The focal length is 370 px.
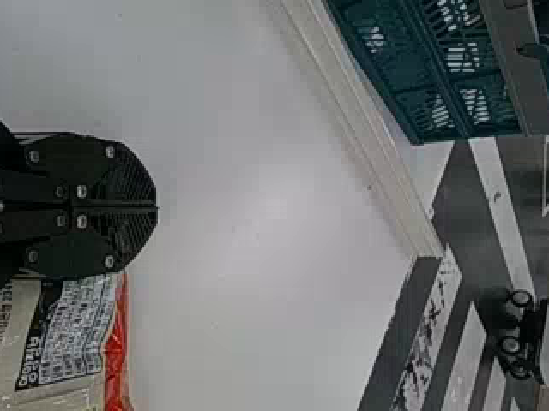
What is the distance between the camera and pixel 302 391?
0.34 metres

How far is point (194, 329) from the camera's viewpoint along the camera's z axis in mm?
259

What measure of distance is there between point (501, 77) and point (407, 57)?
0.288 ft

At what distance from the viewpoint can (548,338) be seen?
3.38 meters

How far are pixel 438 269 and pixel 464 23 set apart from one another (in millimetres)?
2434

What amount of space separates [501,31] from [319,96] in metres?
0.15

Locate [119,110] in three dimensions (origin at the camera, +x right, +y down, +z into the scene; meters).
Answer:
(-0.092, -0.056, 0.219)

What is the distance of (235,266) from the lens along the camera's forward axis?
284 mm

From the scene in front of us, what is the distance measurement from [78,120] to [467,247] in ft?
10.31

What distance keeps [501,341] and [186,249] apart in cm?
417.9

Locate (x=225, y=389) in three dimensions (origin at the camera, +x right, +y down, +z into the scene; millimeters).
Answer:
(-37, 138, 278)

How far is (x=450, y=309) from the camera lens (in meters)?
2.65

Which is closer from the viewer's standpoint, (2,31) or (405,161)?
(2,31)

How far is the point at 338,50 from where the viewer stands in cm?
31.0

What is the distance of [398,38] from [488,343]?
12.224 feet

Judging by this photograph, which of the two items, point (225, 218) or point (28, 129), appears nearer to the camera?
point (28, 129)

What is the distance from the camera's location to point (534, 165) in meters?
4.53

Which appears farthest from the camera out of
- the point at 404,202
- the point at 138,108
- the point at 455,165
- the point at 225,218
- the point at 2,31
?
the point at 455,165

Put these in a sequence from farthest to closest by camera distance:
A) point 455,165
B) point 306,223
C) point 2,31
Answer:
point 455,165 → point 306,223 → point 2,31

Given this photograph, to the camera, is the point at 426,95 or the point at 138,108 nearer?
the point at 138,108

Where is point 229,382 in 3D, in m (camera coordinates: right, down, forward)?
(-0.034, 0.134, 0.280)

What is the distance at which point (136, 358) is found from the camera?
22.9 centimetres

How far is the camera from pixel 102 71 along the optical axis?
211mm
